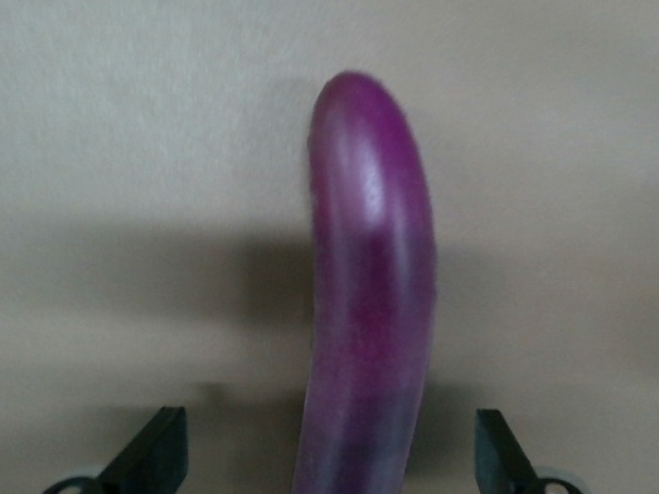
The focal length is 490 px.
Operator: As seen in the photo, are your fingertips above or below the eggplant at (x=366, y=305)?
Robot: Below.
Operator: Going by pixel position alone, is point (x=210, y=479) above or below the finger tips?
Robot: Below.
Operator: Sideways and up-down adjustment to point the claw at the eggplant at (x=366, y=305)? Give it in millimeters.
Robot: 11 millimetres to the right; 46 millimetres up.
